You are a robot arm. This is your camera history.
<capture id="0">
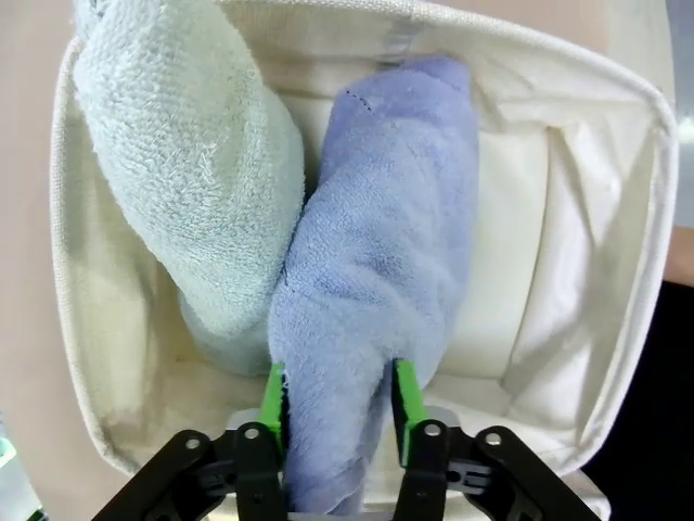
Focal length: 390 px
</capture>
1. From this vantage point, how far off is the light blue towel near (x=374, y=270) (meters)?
Around 0.15m.
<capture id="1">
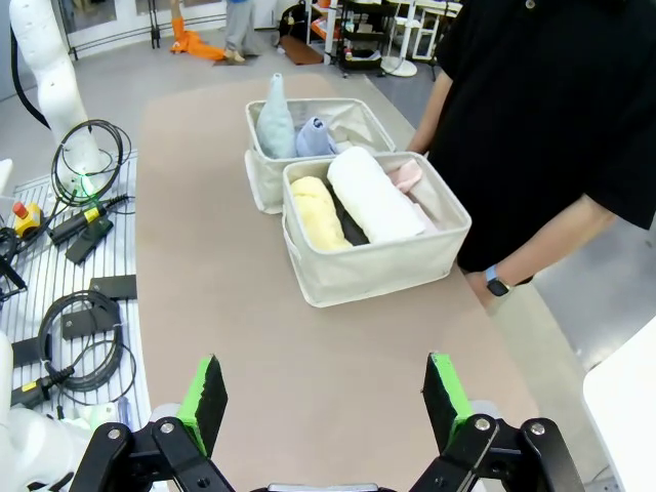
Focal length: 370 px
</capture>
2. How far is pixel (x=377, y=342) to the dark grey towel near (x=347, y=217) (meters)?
Around 0.22m, point to point.
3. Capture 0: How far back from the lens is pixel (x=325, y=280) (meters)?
0.15m or so.
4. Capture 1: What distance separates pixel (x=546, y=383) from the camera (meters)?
I'd say 1.45m.
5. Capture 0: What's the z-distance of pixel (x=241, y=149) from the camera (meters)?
Close to 0.11m.
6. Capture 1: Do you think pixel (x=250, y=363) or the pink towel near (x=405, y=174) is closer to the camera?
Looks like pixel (x=250, y=363).
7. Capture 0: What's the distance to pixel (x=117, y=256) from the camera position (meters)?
Estimated at 0.16m.
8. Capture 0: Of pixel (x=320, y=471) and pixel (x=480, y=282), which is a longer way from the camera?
My answer is pixel (x=480, y=282).
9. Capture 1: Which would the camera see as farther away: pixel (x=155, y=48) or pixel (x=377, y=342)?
Pixel (x=155, y=48) is deeper.
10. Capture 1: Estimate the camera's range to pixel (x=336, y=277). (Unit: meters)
0.56m, roughly.
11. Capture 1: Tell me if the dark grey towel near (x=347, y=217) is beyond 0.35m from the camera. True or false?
True
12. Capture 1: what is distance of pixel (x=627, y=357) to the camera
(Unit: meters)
Its depth is about 0.61m.
